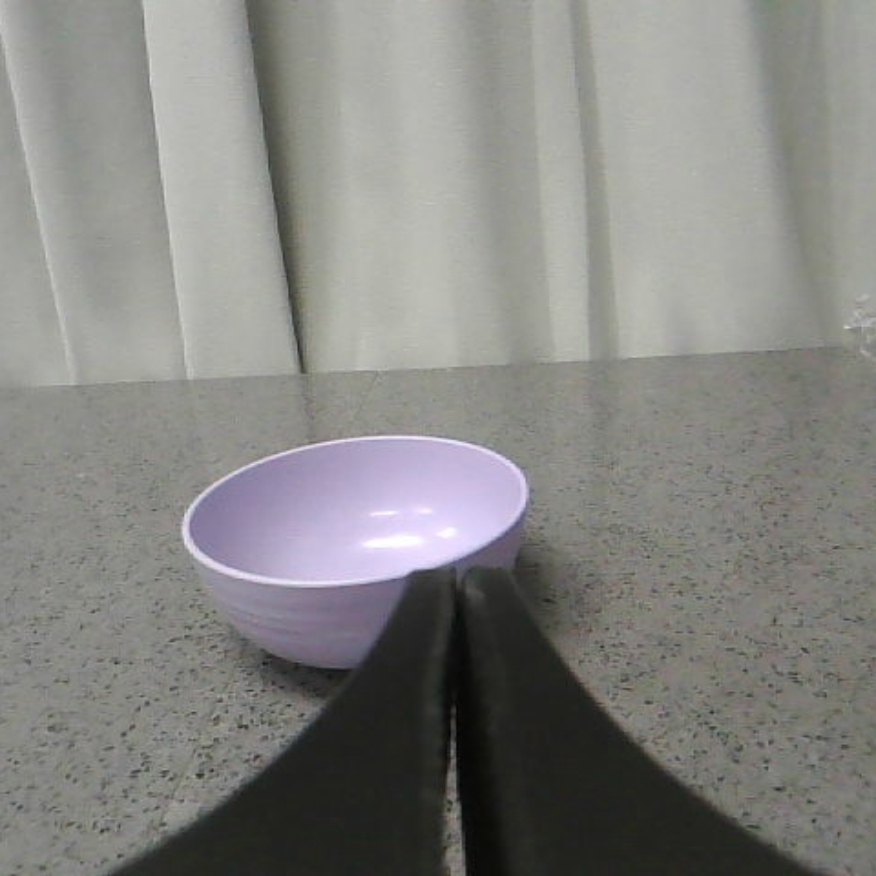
| lateral correction for the lavender bowl at (305, 542) | left |
| TCP approach offset of the lavender bowl at (305, 542) | 248 millimeters |
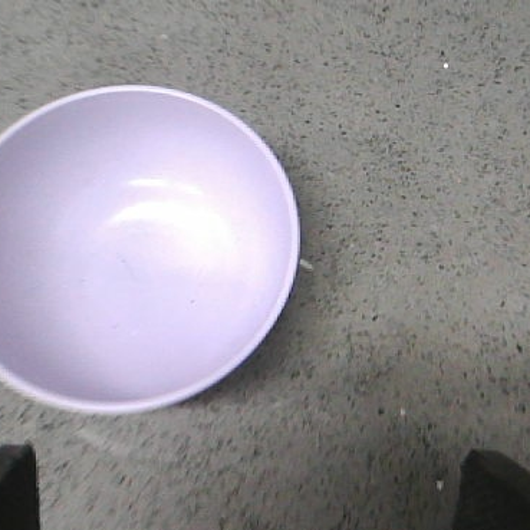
| lateral correction for the purple bowl at (121, 233) | left |
| TCP approach offset of the purple bowl at (121, 233) | 213 millimeters |
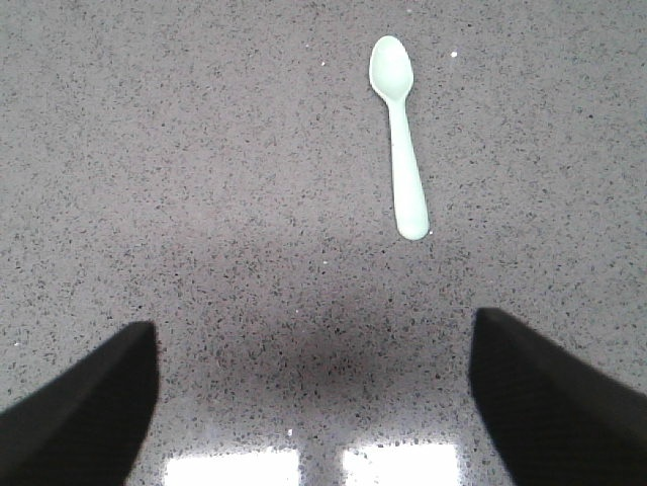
| lateral correction for the small spoon at (389, 70) | right |
| TCP approach offset of the small spoon at (389, 70) | 295 millimeters |
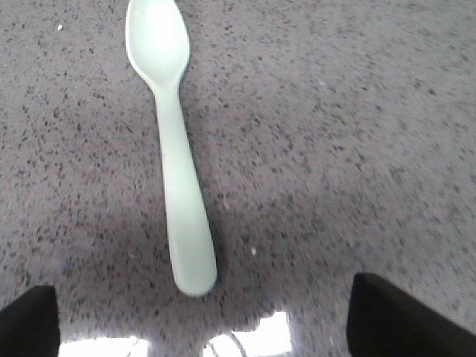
| lateral correction for the small pale spoon at (156, 33) | left |
| TCP approach offset of the small pale spoon at (156, 33) | 151 millimeters |
